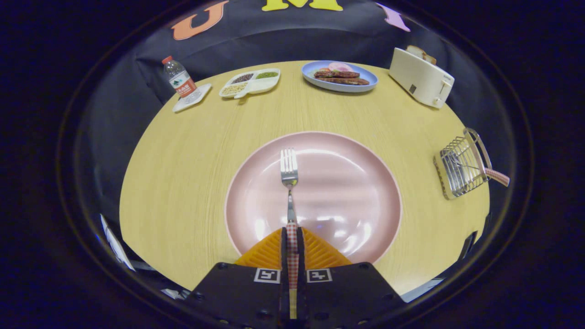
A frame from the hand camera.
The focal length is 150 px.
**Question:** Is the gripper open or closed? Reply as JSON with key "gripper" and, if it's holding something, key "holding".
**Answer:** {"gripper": "closed", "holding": "fork"}

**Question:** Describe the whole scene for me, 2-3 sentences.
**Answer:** A fisheye view of a light wood table with a large pink plate in the middle and a fork held over it by the gripper. Around the far side are a bottle with a red label, a white divided dish with food, a blue plate of browned food, and a white toaster with bread. A wire basket with a handle is on the right, and dark fabric with colourful letters hangs behind.

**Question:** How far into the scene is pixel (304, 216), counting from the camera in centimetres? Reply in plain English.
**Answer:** Around 16.6 cm.

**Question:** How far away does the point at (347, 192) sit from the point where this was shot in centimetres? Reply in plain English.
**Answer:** I'd estimate 17.6 cm.

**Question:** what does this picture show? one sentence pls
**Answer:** A gripper with orange fingers holds a fork over a pink plate on a wooden table set with food, a bottle, a toaster and a wire basket.

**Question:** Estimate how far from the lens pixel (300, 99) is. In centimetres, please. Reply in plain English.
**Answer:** Roughly 28.3 cm from the viewpoint.

